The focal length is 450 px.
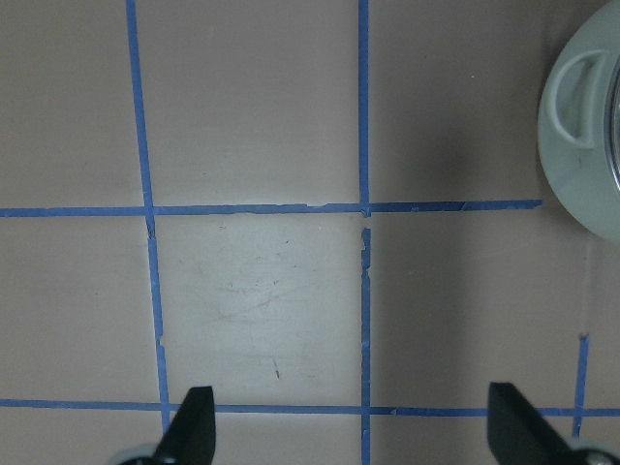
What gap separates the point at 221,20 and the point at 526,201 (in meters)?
0.363

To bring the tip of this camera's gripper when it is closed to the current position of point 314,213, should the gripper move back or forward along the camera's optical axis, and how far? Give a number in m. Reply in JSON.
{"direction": "forward", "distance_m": 0.321}

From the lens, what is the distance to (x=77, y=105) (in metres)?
0.480

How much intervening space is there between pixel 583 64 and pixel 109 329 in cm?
53.4

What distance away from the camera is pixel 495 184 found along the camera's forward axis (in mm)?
463

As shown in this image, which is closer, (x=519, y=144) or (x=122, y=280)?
(x=519, y=144)

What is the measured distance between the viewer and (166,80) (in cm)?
46.9

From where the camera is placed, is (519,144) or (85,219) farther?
(85,219)

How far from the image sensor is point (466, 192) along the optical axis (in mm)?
466

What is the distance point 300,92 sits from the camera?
1.515ft

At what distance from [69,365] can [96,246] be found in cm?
15.2

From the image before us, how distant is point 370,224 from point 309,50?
0.188 meters

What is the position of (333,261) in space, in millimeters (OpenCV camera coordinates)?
(23, 29, 489)

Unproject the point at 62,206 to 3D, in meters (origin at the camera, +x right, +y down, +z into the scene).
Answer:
(-0.279, -0.031, 0.501)

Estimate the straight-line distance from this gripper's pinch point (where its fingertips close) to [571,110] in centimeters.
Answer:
31.0

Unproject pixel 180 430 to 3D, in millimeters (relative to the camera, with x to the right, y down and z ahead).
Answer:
(-35, 52, 118)

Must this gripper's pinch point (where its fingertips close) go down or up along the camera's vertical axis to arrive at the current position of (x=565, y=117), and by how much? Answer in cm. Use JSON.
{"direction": "up", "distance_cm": 15.0}

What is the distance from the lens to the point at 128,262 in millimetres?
506

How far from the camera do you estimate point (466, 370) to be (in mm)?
499

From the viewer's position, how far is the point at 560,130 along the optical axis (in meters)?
0.333

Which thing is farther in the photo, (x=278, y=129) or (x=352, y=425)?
(x=352, y=425)

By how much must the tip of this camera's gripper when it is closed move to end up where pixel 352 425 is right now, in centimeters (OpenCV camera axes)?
(3.3, 16.4, 36.0)

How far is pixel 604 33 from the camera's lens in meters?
0.349

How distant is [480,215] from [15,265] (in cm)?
52.3

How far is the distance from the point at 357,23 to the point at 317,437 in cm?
45.6
